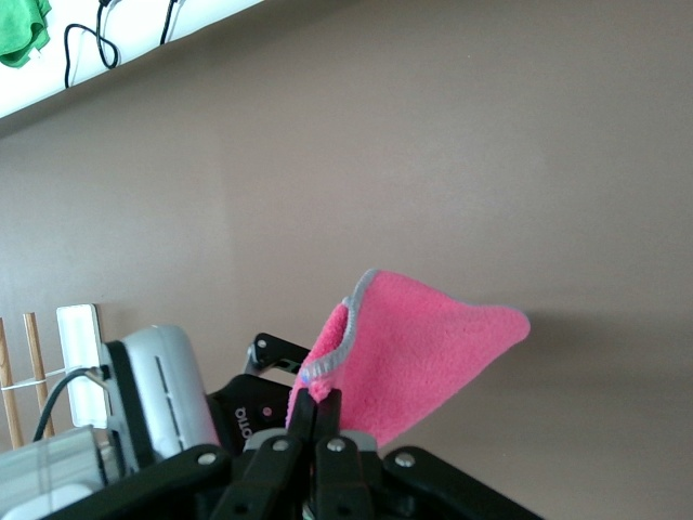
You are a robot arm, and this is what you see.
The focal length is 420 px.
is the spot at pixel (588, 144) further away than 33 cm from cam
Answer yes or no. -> yes
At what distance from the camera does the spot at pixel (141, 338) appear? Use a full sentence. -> In camera coordinates, the spot at pixel (141, 338) has a depth of 21.7 cm.
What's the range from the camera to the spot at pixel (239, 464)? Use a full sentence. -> The spot at pixel (239, 464) is at a depth of 11.5 cm.
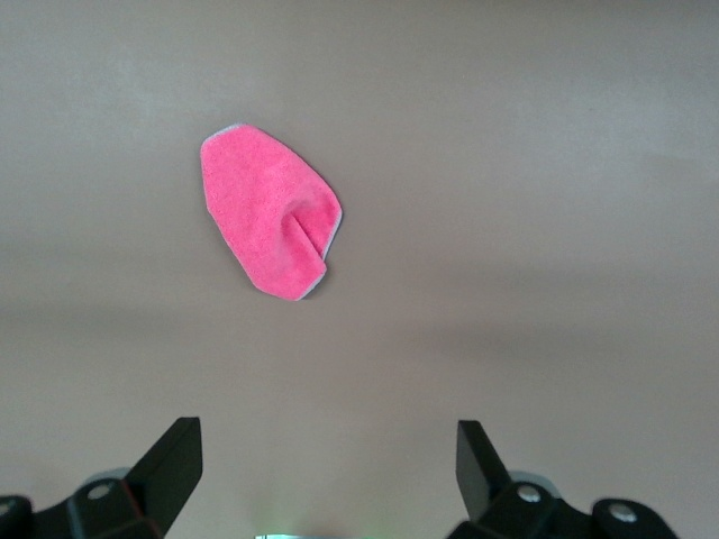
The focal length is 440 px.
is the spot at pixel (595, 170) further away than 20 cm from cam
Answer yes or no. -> yes
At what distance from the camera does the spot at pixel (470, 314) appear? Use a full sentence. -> In camera coordinates, the spot at pixel (470, 314) has a depth of 59.6 cm.
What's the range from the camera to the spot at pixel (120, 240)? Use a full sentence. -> The spot at pixel (120, 240) is at a depth of 56.4 cm.
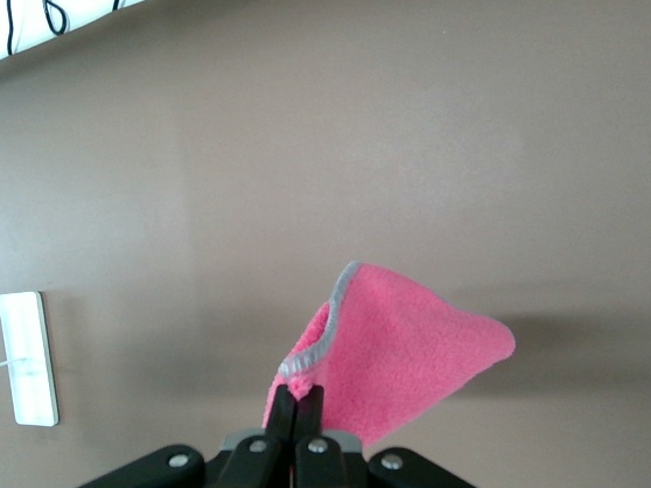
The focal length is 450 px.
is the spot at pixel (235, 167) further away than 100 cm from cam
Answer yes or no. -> no
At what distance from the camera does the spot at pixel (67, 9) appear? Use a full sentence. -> In camera coordinates, the spot at pixel (67, 9) has a depth of 73.5 cm.
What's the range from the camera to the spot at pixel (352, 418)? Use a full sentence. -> The spot at pixel (352, 418) is at a depth of 16.8 cm.
